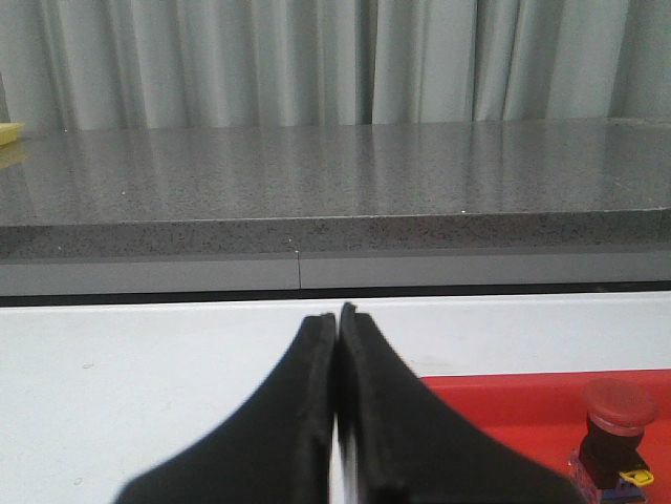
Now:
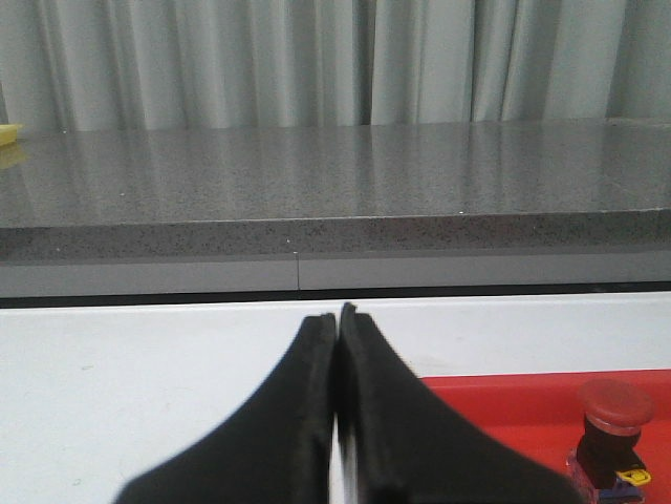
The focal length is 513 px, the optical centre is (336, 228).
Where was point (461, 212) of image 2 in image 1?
[463, 211]
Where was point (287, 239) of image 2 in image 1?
[289, 238]
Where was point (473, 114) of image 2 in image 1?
[475, 114]
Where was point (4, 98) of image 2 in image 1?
[6, 96]
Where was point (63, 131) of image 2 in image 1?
[64, 130]
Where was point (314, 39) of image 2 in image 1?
[315, 38]
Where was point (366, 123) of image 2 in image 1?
[367, 122]
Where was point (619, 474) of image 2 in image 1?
[621, 474]
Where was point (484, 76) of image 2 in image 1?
[486, 75]
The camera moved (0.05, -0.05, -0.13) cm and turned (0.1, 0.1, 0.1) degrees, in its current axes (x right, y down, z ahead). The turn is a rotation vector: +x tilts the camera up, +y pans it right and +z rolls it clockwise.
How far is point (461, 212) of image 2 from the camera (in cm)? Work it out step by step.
Same point in image 1: (463, 211)
Lens distortion: small
With the camera's turn undone = (463, 211) rotated by (-0.1, -0.1, -0.1) degrees = (462, 212)
Shift in x = 462 - 461 = 1 px, too small to triangulate
Depth by eye ≈ 55.2 cm
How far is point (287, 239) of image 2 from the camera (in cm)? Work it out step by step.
Same point in image 1: (289, 238)
Lens distortion: small
With the camera's turn undone = (289, 238) rotated by (-0.1, -0.1, -0.1) degrees = (288, 239)
Shift in x = 288 - 287 = 1 px, too small to triangulate
Depth by eye ≈ 55.6 cm
